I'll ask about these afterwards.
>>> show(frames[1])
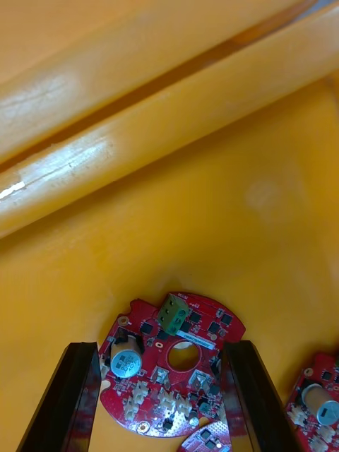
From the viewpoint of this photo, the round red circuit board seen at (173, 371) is 15.8 cm away.
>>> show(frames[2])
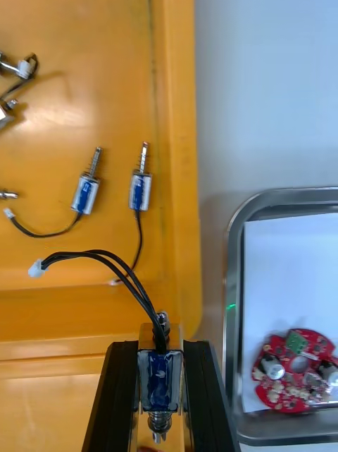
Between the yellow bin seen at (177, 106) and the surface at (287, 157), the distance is 12.5 cm.
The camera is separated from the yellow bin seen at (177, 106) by 15.3 cm.
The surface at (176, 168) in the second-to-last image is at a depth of 13.7 cm.
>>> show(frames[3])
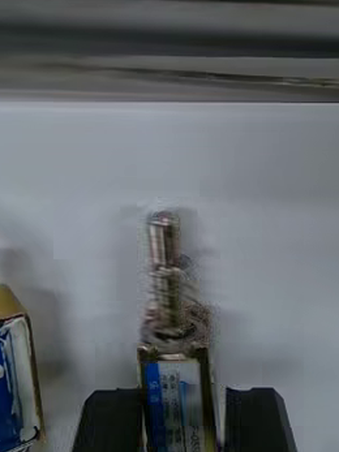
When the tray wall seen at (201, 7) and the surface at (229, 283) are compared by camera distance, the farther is the surface at (229, 283).
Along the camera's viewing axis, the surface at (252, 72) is 9.3 cm out.
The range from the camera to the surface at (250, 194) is 10.2 cm.
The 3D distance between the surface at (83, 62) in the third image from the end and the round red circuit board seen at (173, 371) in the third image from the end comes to 15.8 cm.
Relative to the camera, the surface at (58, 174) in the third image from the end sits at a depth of 7.2 cm.
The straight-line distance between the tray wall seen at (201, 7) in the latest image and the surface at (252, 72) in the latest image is 3.0 cm.
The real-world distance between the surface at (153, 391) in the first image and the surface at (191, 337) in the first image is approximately 3.8 cm.
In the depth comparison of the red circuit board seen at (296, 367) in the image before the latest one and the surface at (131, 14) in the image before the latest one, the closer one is the surface at (131, 14) in the image before the latest one.
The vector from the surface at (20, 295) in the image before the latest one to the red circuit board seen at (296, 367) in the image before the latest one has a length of 27.6 cm.
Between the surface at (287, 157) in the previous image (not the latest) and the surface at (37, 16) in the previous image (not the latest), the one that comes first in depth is the surface at (37, 16) in the previous image (not the latest).
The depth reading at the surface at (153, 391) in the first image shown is 15.8 cm.
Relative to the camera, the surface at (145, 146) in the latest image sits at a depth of 9.8 cm.
